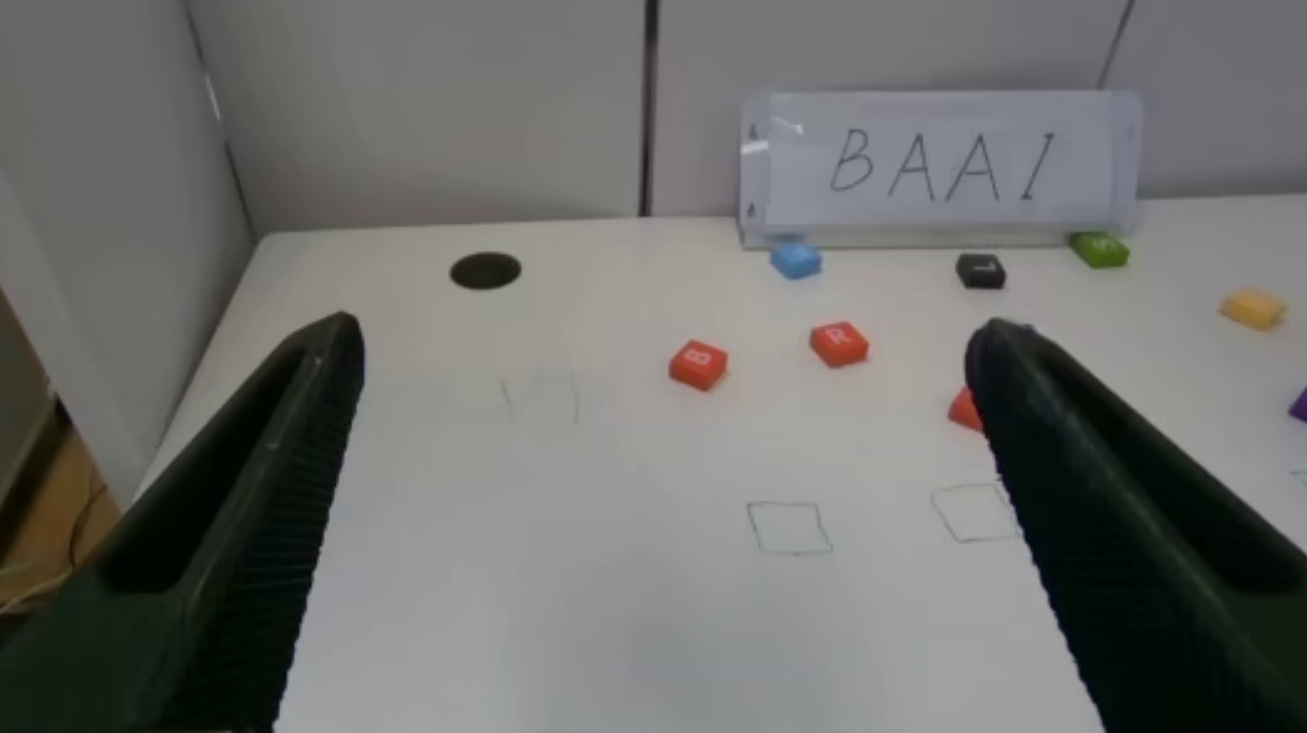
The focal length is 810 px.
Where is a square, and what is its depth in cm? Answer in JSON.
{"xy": [786, 522], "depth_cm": 45.9}
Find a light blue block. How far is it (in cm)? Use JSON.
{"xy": [796, 260], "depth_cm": 65.0}
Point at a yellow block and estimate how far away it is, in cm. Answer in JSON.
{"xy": [1250, 307], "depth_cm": 60.4}
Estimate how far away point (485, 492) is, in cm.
47.7
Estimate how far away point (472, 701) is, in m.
0.37
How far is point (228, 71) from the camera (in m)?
0.65
